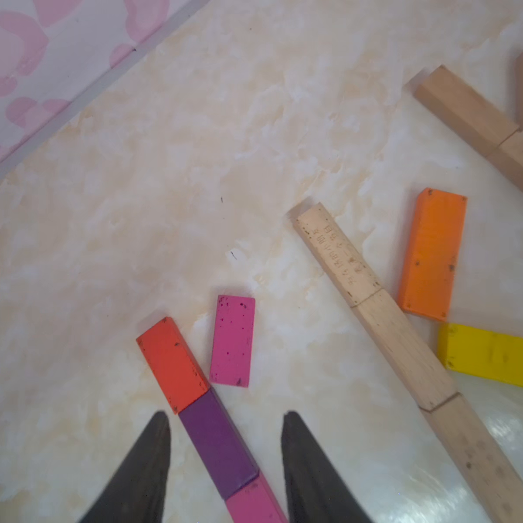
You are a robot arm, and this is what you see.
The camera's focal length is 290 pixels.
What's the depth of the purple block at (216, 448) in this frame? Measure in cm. 20.5 centimeters
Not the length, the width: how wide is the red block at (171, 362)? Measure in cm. 3.2 centimeters
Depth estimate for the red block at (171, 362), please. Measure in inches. 8.7 inches
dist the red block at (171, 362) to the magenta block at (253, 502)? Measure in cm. 10.2 centimeters
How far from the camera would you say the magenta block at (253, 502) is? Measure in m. 0.195 meters
